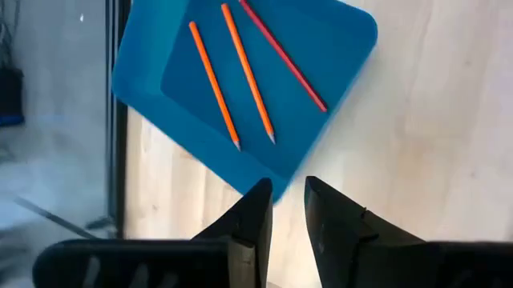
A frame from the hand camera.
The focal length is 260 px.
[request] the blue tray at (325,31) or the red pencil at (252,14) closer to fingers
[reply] the blue tray
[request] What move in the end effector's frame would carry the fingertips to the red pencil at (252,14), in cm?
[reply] 1.9 centimetres left, then 9.6 centimetres up, then 23.2 centimetres forward
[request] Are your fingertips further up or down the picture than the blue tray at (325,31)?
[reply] down
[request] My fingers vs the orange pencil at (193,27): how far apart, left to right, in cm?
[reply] 9.4 centimetres left
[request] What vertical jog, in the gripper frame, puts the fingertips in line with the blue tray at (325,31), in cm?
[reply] 7.6 centimetres up
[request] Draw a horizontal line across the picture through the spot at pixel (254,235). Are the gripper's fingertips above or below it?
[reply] above
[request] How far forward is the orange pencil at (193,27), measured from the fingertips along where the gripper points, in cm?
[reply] about 26.5 centimetres
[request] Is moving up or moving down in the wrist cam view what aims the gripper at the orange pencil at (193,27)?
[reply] up
